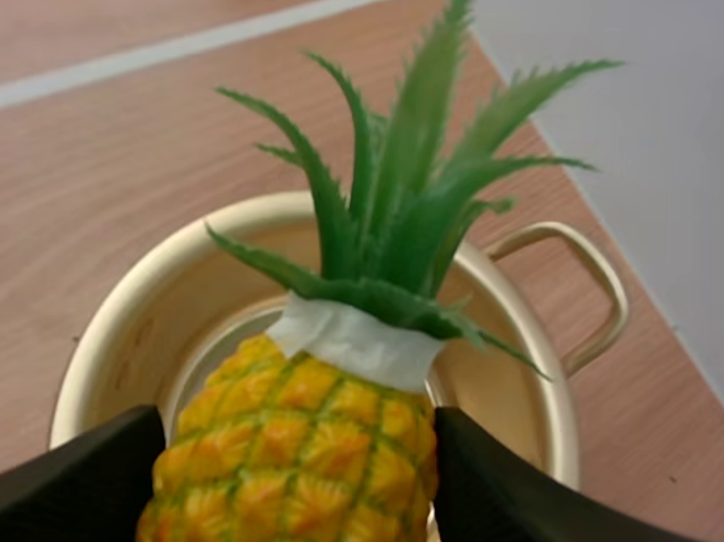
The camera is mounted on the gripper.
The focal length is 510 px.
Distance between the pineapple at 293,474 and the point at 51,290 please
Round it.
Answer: Roughly 19 cm.
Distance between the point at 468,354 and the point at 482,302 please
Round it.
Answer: Roughly 4 cm.
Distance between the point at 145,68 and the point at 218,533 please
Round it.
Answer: Roughly 26 cm.
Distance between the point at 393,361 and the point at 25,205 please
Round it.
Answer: Roughly 22 cm.
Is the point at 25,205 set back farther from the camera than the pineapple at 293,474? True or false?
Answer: True.
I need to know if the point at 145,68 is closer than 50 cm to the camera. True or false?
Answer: True.
